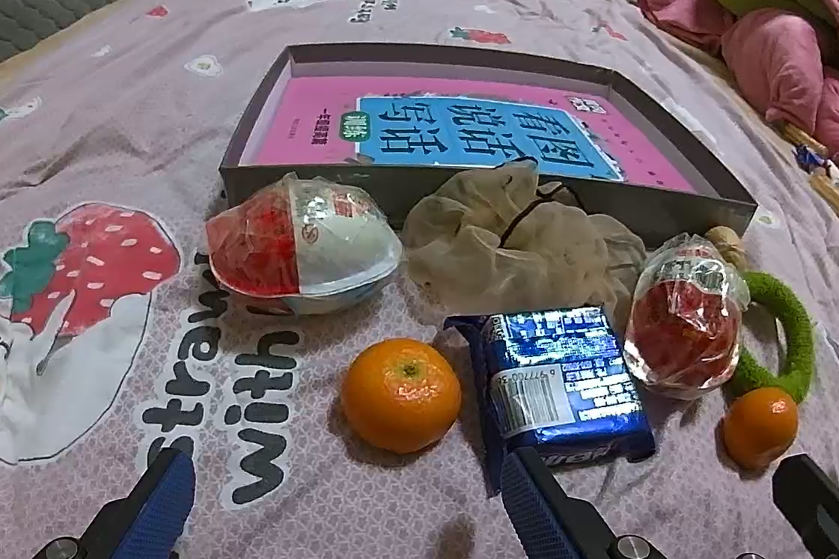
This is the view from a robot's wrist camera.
Operator: Consider two statements: the larger orange mandarin at (401,395) is to the right of the barcode, and the larger orange mandarin at (401,395) is to the left of the barcode. Which statement fails, the first claim or the second claim?
Robot: the first claim
Operator: With x increasing rightward, is the step dx from the image centre to the barcode positive?
Robot: yes
Operator: With x growing to the right, is centre_x minus the shallow grey cardboard box at (559,194)'s x less than zero?
Robot: yes
